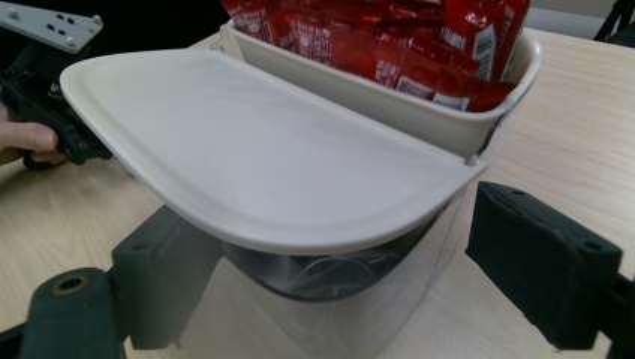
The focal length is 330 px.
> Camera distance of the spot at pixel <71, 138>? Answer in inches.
10.3
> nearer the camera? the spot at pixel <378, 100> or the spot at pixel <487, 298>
spot at pixel <378, 100>
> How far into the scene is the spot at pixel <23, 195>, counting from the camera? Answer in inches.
12.6
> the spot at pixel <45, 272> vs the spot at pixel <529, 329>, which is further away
spot at pixel <45, 272>
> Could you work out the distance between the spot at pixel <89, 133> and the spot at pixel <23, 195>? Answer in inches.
4.7
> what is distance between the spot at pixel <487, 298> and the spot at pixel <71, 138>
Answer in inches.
12.9
